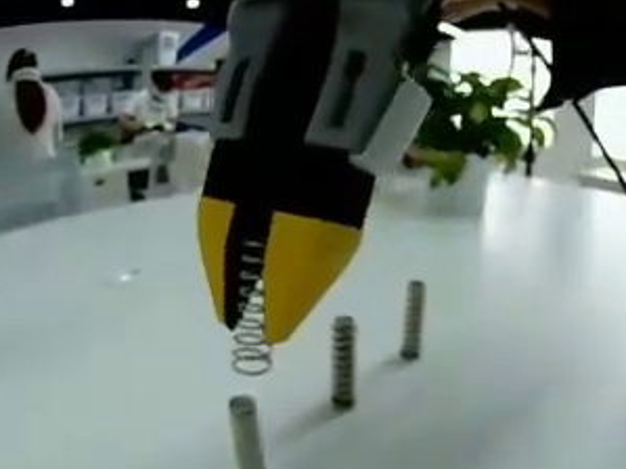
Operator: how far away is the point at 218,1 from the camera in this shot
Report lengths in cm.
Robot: The point at 218,1 sits about 444.0 cm away.
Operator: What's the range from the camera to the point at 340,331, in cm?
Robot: I'd say 24.9 cm.
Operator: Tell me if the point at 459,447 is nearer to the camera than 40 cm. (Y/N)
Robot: Y
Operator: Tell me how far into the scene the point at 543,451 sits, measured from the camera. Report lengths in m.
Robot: 0.202 m, roughly.
